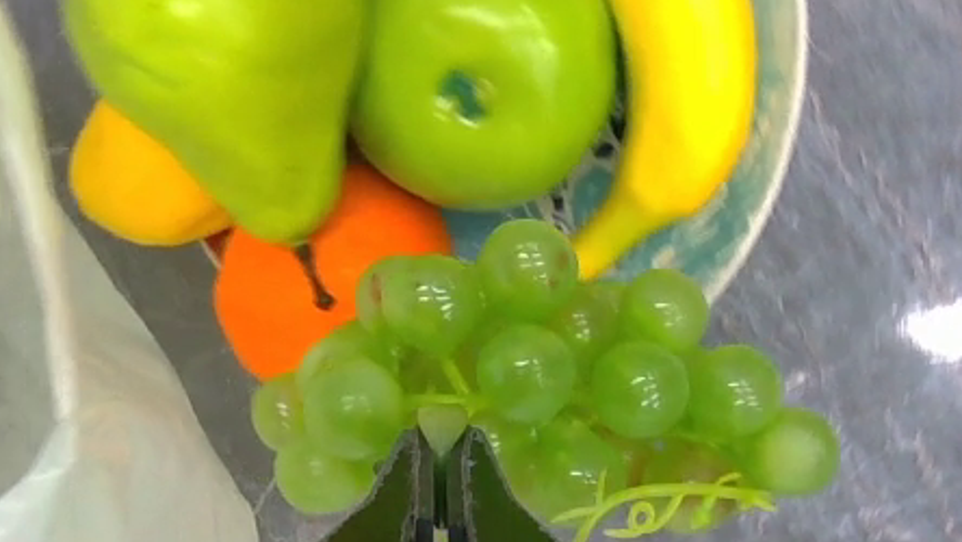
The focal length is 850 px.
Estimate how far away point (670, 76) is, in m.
0.223
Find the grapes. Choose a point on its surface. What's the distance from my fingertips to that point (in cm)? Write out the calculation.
Where the fingertips would meet: at (444, 447), depth ≈ 14.9 cm
Grapes: at (542, 371), depth ≈ 15.6 cm
Forward = object depth − fingertip depth = 15.6 − 14.9 = 0.7 cm
Right of the fingertips ≈ 1.8 cm
Down from the fingertips ≈ -1.3 cm
Distance = √(forward² + right² + down²) = √(0.7² + 1.8² + (-1.3)²) = 2.3 cm
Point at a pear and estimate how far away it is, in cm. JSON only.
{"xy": [215, 24], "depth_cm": 18.1}
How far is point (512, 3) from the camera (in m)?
0.209
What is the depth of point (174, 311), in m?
0.360
